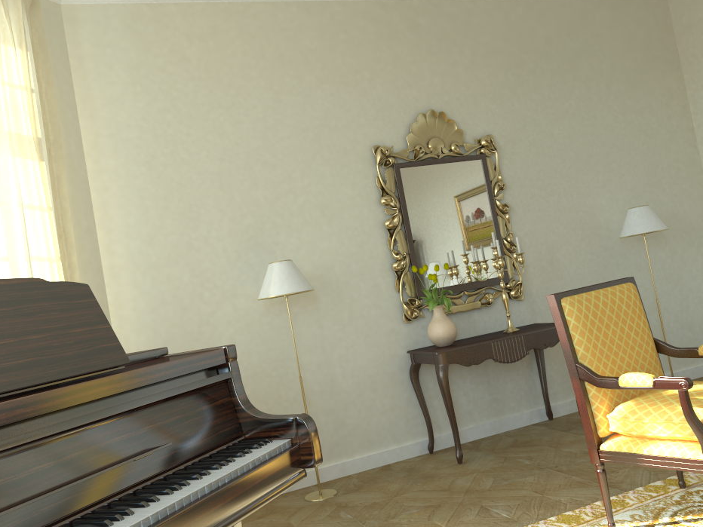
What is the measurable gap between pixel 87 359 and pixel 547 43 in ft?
16.9

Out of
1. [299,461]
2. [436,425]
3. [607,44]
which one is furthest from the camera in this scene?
[607,44]

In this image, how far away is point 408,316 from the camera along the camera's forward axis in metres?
4.98

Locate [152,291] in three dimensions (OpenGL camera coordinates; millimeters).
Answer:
(-1321, -185, -4437)

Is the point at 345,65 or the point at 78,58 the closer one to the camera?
the point at 78,58

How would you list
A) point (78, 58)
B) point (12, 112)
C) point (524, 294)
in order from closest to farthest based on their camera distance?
point (12, 112)
point (78, 58)
point (524, 294)

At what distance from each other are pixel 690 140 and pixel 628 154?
75 cm

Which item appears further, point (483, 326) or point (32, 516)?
point (483, 326)

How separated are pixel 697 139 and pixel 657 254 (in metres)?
1.23

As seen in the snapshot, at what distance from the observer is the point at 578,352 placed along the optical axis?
3.05 metres

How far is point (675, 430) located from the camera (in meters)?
2.72

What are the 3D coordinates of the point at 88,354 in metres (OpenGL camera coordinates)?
(-0.68, -0.24, -1.73)

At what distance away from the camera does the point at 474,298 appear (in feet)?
17.1

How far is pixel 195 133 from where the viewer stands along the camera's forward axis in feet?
15.2

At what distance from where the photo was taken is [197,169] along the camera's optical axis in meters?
4.62

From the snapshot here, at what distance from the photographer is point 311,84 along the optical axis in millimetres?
4979

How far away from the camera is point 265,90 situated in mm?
4851

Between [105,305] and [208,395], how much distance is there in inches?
101

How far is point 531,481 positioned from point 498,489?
207 mm

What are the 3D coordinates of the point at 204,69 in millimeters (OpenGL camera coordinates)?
(-1037, 1370, -4717)

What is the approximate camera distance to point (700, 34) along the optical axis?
6.03 m

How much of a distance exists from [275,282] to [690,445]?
2.51m

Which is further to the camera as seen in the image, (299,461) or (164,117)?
(164,117)
